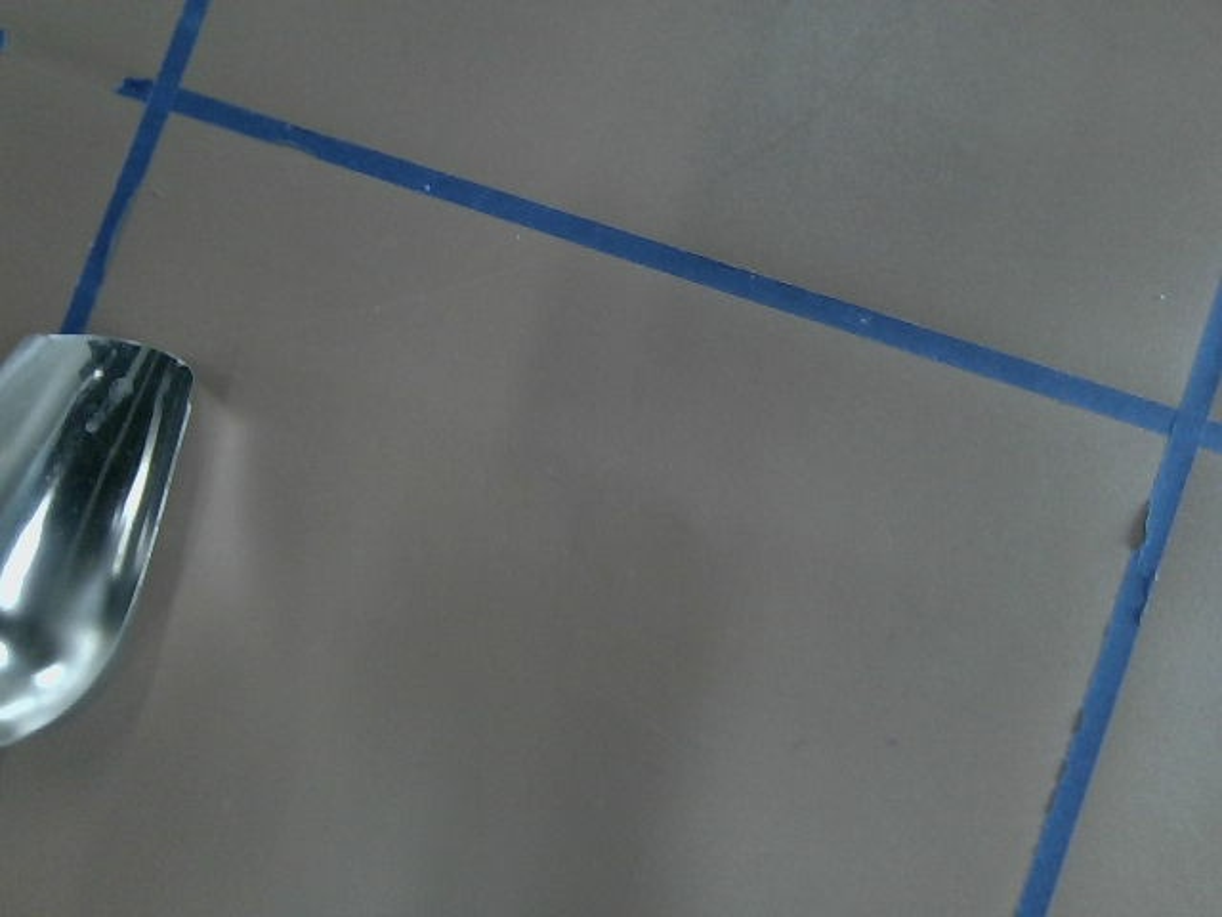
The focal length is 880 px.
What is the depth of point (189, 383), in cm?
33.5
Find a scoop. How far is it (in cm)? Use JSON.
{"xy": [96, 409], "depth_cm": 32.2}
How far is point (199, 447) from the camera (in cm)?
33.6
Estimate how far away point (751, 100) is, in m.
0.33
